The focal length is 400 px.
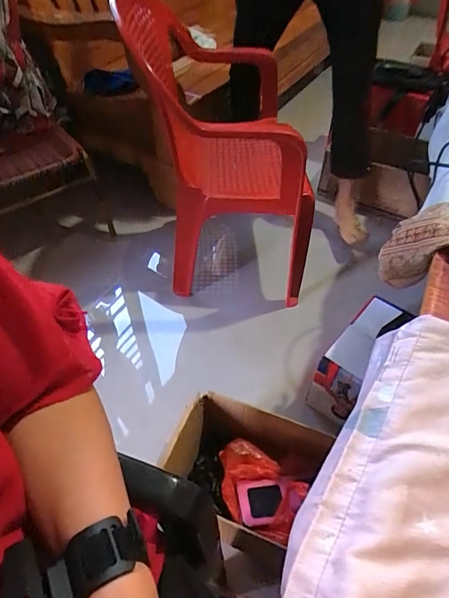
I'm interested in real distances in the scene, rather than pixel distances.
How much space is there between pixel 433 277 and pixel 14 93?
112.7 centimetres

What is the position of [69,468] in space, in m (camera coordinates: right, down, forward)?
(-0.110, 0.120, 0.281)

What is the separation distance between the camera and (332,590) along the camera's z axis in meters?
0.280

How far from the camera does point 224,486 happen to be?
68.3 cm

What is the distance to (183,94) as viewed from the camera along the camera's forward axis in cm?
112.5

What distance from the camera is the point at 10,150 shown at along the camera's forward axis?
105.6 centimetres

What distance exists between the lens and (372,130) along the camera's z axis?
1406 millimetres

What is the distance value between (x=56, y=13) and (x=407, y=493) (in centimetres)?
147.8

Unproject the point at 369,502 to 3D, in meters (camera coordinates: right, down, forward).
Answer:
(0.115, 0.161, 0.321)

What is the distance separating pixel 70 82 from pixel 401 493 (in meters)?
1.389

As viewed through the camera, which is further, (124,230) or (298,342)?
(124,230)

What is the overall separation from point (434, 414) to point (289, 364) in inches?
27.05

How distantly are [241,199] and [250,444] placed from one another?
0.493 metres

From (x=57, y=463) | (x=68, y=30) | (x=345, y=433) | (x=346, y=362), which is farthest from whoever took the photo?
(x=68, y=30)

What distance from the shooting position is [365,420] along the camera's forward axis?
1.240 ft

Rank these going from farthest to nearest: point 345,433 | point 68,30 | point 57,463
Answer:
point 68,30, point 345,433, point 57,463

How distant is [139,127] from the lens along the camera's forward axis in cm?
112.9

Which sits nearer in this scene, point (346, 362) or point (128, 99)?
point (346, 362)

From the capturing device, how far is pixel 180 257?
104.0 centimetres

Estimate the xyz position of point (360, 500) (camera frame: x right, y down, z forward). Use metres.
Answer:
(0.110, 0.163, 0.327)

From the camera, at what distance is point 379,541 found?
29.7cm

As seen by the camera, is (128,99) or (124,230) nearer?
(128,99)

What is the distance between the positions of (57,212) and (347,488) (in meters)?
1.199
